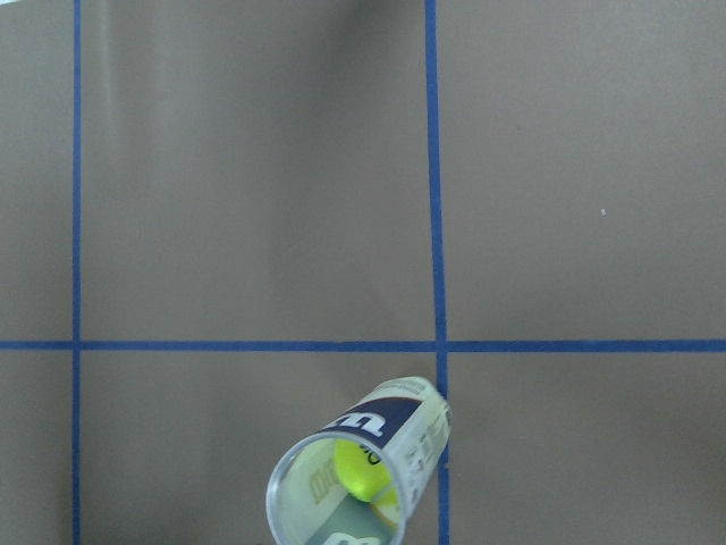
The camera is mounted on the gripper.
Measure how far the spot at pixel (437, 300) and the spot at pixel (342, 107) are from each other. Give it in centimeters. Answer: They're about 20.5 cm apart.
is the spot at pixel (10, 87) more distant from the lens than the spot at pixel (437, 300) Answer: yep
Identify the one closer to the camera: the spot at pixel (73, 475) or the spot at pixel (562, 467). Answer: The closer one is the spot at pixel (562, 467).
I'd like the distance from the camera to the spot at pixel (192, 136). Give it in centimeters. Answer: 54.7 cm.
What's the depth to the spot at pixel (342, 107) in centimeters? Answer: Depth: 50.2 cm.
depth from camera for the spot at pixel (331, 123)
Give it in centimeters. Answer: Close to 50.5 cm.
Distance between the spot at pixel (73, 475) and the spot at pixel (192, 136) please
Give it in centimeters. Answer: 39.1 cm or so.
